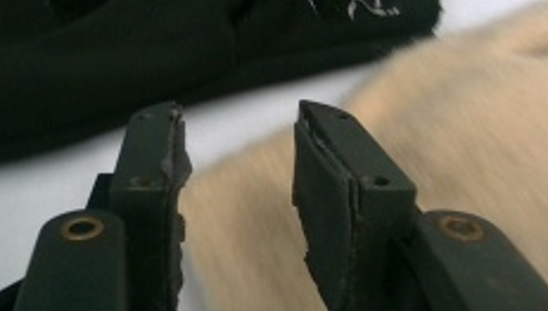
**Camera distance of the black glove at pixel 167,10? I need it in inches.**
6.4 in.

**How far is the surface at 300,48 from me, looking through this camera? I need it in inches.**
6.6 in.

**Distance of the surface at 506,108 from camera < 3 in?**
No.

**What distance is there between the black glove at pixel 167,10 and the surface at 183,3? I need it in inches.**
0.2 in.

**The surface at 511,93 vs the surface at 461,221, which is nearer the lens?**
The surface at 461,221.

**Between the surface at 544,183 and the surface at 342,53, which is at greater depth?**
The surface at 342,53.

